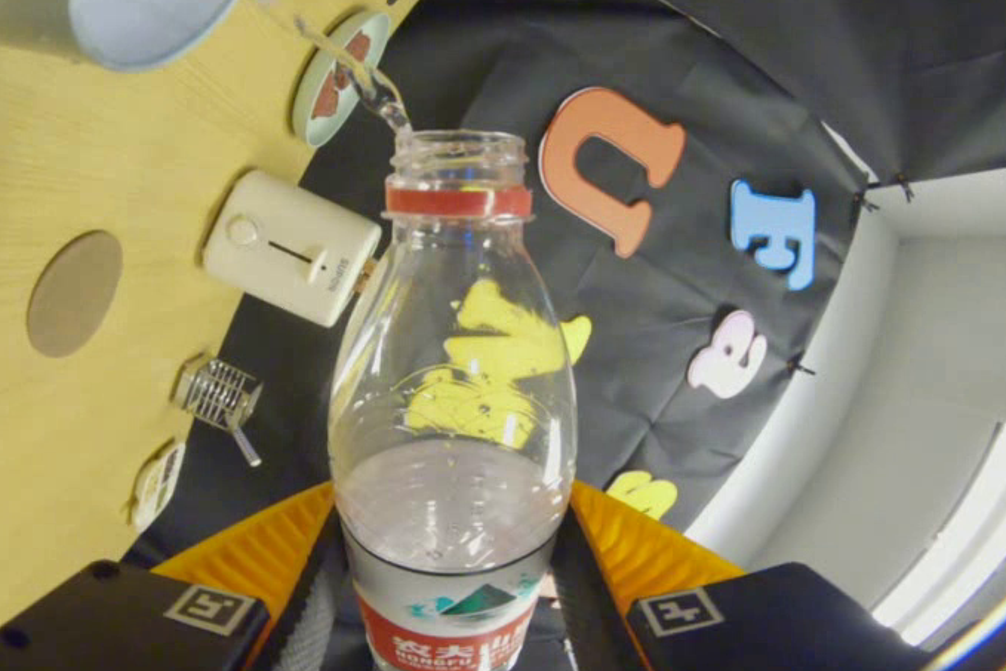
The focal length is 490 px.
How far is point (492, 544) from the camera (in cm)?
9.3
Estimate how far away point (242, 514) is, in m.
0.887
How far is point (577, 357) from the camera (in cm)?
99.0
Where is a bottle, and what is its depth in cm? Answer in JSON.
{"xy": [452, 388], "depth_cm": 9.2}
